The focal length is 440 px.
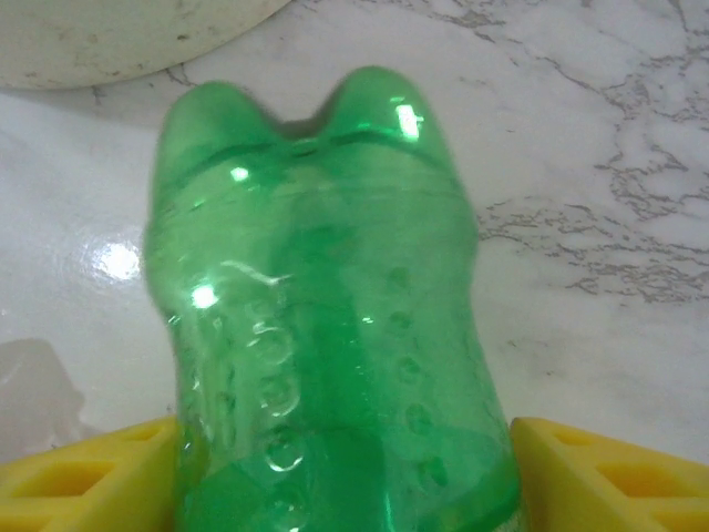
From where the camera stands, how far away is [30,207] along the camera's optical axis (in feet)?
0.41

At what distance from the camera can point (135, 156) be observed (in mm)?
123

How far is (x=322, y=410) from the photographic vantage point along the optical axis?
0.07m

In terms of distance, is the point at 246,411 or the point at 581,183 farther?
the point at 581,183

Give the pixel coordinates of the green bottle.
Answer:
(332,289)

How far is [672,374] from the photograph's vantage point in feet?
0.36

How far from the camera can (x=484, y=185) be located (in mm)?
117

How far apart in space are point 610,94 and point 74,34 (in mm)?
137

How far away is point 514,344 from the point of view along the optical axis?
113mm

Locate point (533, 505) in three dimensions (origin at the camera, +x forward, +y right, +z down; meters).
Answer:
(0.082, 0.034, 0.045)

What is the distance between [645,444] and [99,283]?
150mm

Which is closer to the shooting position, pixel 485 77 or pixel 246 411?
pixel 246 411

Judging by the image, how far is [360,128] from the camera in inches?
4.45

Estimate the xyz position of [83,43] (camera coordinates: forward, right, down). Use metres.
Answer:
(0.105, -0.066, -0.055)

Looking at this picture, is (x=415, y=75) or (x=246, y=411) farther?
(x=415, y=75)

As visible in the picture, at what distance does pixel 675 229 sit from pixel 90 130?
0.16 meters

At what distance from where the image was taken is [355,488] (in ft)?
0.20

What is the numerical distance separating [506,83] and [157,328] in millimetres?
117
